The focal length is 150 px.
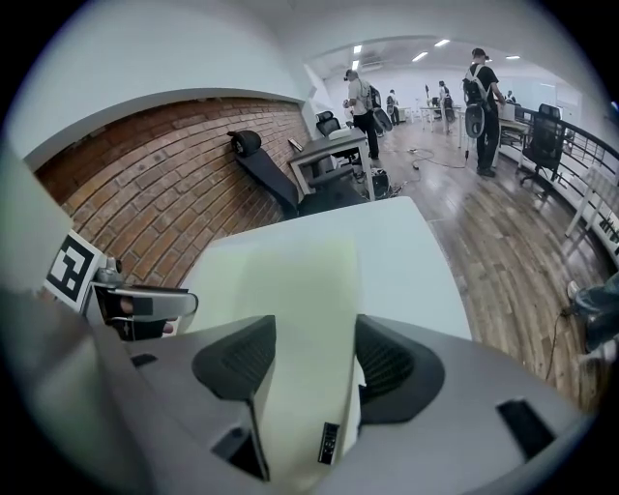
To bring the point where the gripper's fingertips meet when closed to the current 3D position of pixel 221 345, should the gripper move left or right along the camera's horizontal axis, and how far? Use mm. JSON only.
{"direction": "left", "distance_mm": 38}

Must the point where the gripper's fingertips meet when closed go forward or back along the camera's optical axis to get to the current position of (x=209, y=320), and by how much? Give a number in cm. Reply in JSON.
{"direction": "forward", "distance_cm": 2.7}

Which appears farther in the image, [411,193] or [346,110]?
[346,110]

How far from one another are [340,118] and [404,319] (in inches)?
140.89

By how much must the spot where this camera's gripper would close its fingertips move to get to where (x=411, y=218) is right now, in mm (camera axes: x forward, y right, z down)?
(169, 221, -112)

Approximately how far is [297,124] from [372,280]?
7.738ft

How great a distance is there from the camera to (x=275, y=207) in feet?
3.741

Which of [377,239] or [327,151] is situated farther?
[327,151]

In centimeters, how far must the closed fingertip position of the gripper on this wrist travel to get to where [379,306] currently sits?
13.5

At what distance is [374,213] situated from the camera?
329mm

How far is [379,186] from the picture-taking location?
65.44 inches

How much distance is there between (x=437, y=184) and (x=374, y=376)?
2235mm

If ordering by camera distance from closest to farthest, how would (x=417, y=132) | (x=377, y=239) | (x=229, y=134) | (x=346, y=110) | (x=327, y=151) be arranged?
1. (x=377, y=239)
2. (x=229, y=134)
3. (x=327, y=151)
4. (x=346, y=110)
5. (x=417, y=132)

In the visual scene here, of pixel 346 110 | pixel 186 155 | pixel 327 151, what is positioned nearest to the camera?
pixel 186 155

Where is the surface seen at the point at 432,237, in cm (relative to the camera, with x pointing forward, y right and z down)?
(22.6, 22.4, -1.5)

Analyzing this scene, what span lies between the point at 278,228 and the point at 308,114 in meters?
2.596

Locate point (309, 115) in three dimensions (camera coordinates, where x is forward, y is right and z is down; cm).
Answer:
(195.6, -2.8, -215.9)

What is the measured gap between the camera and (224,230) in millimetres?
707

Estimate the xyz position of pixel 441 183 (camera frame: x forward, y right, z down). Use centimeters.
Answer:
(142.0, 165.5, -79.8)

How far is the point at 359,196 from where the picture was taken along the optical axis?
101.1 centimetres

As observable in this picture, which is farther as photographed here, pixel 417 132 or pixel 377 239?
pixel 417 132

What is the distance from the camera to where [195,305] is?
0.483ft

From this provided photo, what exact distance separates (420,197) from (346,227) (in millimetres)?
1639

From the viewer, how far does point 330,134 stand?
141.3 cm

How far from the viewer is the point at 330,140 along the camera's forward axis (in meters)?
1.415

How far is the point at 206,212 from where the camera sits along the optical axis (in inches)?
24.11

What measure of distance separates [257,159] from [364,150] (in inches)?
35.91
